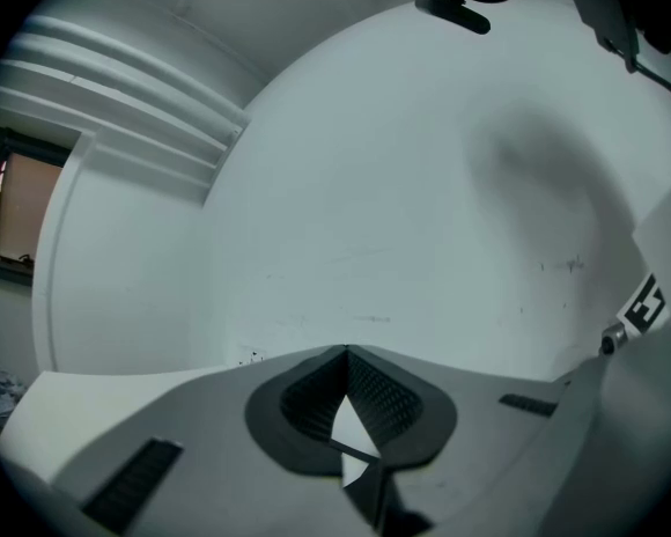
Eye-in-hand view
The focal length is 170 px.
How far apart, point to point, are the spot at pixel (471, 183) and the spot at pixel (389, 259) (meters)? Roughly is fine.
Around 0.16 m.

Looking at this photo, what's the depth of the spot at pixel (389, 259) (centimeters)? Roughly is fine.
The spot at pixel (389, 259) sits about 25 cm away.

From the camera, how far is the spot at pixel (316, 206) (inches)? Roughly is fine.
The spot at pixel (316, 206) sits about 14 in away.

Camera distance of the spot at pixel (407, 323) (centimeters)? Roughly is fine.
I'd say 22 cm.

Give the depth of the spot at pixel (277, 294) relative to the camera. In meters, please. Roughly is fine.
Close to 0.39 m.

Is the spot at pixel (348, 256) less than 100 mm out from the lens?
No

